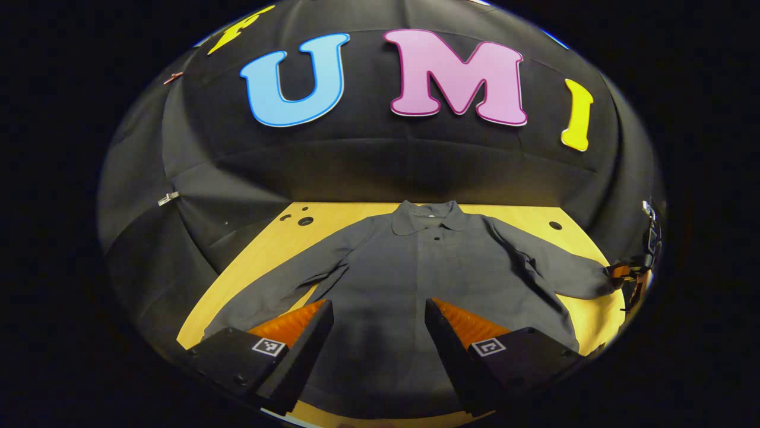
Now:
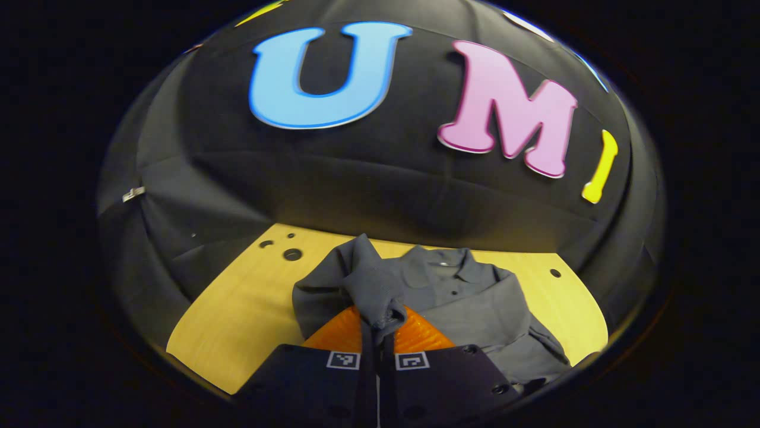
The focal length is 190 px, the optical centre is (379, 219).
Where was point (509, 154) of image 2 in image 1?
[459, 111]
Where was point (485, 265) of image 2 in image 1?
[473, 215]
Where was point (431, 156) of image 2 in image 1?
[392, 125]
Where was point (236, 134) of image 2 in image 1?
[248, 138]
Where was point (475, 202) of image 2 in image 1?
[444, 157]
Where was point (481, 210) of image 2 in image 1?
[454, 164]
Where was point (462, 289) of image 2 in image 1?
[445, 235]
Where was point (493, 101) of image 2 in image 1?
[429, 72]
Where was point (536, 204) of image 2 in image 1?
[509, 153]
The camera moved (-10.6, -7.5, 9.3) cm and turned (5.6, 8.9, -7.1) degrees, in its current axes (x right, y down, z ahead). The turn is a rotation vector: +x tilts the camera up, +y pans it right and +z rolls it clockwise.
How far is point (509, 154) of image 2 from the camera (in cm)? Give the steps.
Same point in image 1: (459, 111)
Lens distortion: too large to triangulate
Depth by eye ≈ 30.0 cm
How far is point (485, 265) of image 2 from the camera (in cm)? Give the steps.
Same point in image 1: (473, 215)
Lens distortion: too large to triangulate
Depth by eye ≈ 45.7 cm
